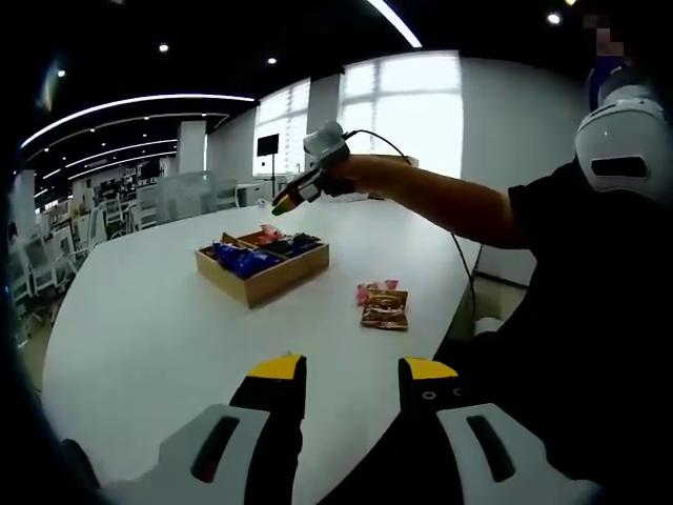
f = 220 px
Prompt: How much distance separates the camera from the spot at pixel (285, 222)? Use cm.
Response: Its depth is about 80.5 cm.

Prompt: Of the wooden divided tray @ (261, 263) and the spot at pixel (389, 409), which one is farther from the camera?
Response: The farther one is the wooden divided tray @ (261, 263).

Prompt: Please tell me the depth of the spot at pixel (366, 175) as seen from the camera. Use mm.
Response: I'd say 372 mm.

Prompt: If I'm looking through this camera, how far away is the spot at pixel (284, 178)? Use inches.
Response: It's about 139.2 in away.

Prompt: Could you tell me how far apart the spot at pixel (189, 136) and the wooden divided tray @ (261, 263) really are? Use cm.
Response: Just about 580.8 cm.

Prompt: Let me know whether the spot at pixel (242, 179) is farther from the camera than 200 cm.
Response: Yes.

